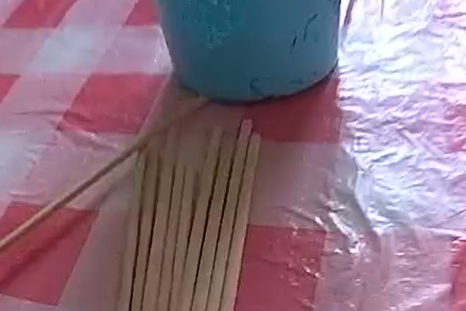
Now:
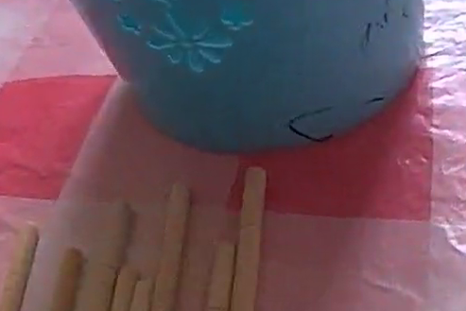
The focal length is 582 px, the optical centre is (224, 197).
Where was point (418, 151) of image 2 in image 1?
[334, 115]
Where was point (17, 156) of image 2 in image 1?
[108, 113]
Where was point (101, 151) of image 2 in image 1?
[162, 111]
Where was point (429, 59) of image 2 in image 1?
[345, 73]
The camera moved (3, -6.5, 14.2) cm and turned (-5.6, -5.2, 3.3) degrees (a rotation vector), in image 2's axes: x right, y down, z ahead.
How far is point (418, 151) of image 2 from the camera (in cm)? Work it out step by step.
Same point in image 1: (334, 115)
Lens distortion: too large to triangulate
Estimated depth ≈ 15.2 cm
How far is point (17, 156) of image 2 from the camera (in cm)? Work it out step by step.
Same point in image 1: (108, 113)
Lens distortion: too large to triangulate
Estimated depth ≈ 19.2 cm
